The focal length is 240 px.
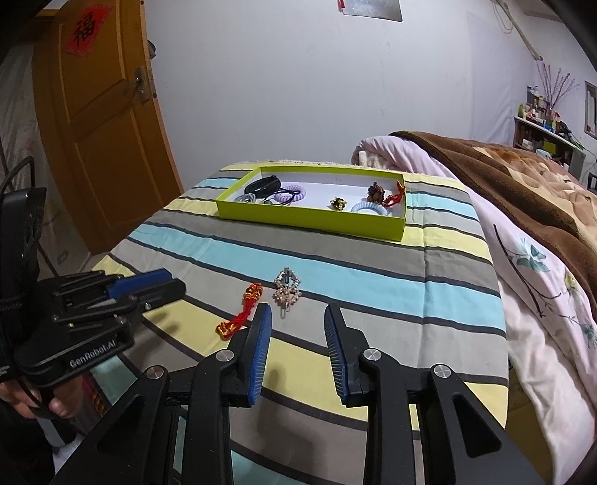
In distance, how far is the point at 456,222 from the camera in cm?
28.7

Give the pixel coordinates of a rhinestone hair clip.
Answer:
[287, 289]

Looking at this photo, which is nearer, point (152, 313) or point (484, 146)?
point (152, 313)

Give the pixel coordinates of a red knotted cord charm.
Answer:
(242, 310)

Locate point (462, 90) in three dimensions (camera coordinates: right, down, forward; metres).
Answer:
(1.172, -1.108, 1.101)

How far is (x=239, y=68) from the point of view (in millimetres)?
1005

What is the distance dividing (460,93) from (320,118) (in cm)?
109.4

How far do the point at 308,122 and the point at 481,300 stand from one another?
131.6 centimetres

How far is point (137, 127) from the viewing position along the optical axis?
0.827 meters

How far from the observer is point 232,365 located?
7.2 centimetres

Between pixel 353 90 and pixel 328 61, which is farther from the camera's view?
pixel 353 90

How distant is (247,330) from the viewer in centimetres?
9.6

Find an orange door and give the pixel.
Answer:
(96, 121)

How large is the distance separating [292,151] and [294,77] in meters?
0.464

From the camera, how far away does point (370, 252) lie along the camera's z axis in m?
0.263

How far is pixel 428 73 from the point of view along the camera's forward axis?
3.447ft

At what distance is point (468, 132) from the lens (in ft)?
4.276

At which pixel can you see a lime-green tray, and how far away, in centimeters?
[309,219], 30.3 centimeters

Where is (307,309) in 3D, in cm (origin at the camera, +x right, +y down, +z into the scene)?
(0.8, 6.3, 21.3)

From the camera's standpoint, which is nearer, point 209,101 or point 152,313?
point 152,313

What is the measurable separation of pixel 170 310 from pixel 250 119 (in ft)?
4.141
